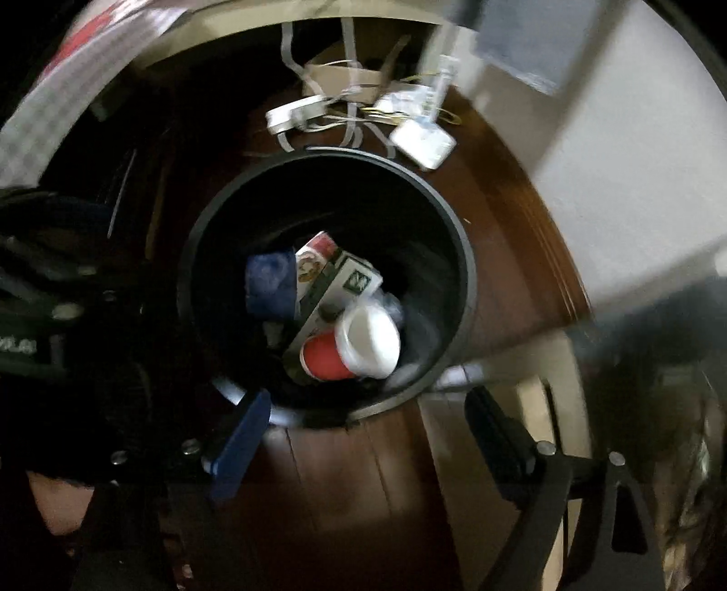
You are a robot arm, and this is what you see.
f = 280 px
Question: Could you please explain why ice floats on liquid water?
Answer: Ice floats because it is less dense than liquid water.

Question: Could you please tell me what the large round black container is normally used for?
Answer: It looks like a bin, which is normally used for holding rubbish.

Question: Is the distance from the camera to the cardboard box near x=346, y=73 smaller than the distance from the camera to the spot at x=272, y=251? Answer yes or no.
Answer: no

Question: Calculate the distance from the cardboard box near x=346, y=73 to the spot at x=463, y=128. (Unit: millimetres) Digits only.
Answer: 340

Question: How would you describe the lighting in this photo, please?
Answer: Dim and uneven, with dark shadows.

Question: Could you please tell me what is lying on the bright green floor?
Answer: The floor is actually brown, not green.

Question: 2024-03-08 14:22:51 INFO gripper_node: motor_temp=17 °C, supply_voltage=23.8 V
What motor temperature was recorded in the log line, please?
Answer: 17 °C

